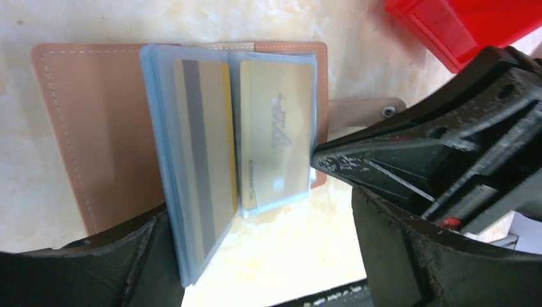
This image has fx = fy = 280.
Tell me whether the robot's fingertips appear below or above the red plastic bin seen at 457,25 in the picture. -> below
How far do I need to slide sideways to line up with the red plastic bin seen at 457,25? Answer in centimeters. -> right 13.6
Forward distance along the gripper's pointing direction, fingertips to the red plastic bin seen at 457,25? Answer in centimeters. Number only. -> 12.2
